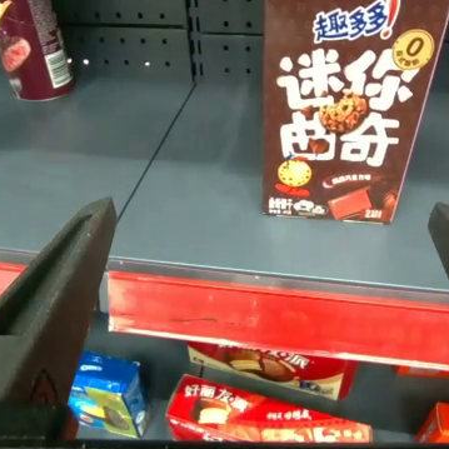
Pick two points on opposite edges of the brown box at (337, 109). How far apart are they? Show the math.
True size ≈ 8.3 cm
Edges: (263, 109), (421, 111)
Size in the image = sqrt((421 - 263)^2 + (111 - 109)^2) = 158 px
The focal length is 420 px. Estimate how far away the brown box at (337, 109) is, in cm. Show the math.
Distance = focal length * true size / size in the image = 420 * 8.3 / 158 = 22.1 cm
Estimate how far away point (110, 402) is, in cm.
51.1
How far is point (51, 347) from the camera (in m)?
0.079
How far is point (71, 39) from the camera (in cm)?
44.5
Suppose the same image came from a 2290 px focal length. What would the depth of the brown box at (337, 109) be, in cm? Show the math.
Distance = focal length * true size / size in the image = 2290 * 8.3 / 158 = 120.3 cm
